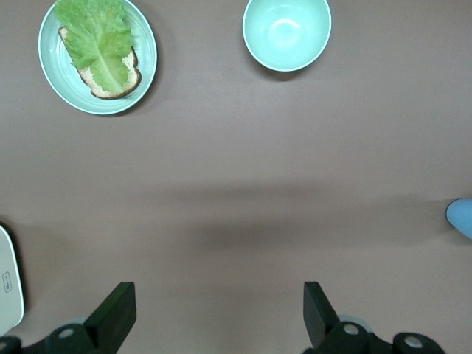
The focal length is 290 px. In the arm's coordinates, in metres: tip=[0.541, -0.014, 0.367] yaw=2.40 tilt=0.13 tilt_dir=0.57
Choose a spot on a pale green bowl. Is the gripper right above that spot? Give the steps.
Pale green bowl: pixel (285, 32)
Going straight down, the gripper lands at: (239, 171)
Gap right in the picture ≈ 0.082 m
Gap up in the picture ≈ 0.235 m
Picture right, in the arm's axes = (cos(yaw), sin(yaw)) = (cos(2.40), sin(2.40)) = (-0.737, 0.675)
Picture up, in the arm's axes = (-sin(yaw), cos(yaw)) = (-0.675, -0.737)
Move = gap right × picture right + gap up × picture up = 0.082 × (-0.737, 0.675) + 0.235 × (-0.675, -0.737) = (-0.219, -0.118) m
Goal = tip + move = (0.541, -0.014) + (-0.219, -0.118) = (0.322, -0.132) m
Length of the move = √((-0.219)² + (-0.118)²) = 0.249 m
Lined up (within 0.02 m)? 0.249 ≥ 0.02, so no
